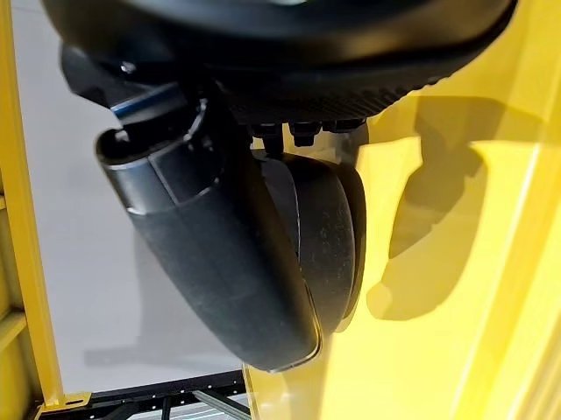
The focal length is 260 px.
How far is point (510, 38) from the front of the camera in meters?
0.09

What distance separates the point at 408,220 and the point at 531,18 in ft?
0.28

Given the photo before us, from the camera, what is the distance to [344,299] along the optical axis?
15.9 centimetres

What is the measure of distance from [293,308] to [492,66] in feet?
0.36

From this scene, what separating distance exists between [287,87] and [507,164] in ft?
0.29

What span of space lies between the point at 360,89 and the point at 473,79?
7.4 cm

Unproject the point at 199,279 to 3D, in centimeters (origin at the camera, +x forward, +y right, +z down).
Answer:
(6.3, -2.0, 1.5)

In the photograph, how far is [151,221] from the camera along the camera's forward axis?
0.06m

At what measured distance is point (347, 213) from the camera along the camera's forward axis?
0.496 feet

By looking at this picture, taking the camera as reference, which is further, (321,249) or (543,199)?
(321,249)

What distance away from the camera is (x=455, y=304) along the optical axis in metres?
0.12

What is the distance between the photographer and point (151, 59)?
0.156 ft

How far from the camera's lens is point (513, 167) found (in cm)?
9.3

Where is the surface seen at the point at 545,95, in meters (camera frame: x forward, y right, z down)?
(0.083, 0.084, -0.038)

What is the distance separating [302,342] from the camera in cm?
8.1

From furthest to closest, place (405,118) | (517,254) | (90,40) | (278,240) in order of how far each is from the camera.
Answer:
(405,118)
(517,254)
(278,240)
(90,40)

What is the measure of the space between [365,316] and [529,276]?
9.5 cm

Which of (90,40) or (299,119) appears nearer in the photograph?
(90,40)

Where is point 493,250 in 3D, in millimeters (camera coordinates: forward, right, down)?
(101, 81, 13)

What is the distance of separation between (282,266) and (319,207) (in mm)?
76

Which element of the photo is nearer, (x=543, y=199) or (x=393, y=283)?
(x=543, y=199)

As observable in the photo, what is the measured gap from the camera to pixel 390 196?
0.14 meters

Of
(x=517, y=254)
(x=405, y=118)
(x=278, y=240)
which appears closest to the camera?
(x=278, y=240)
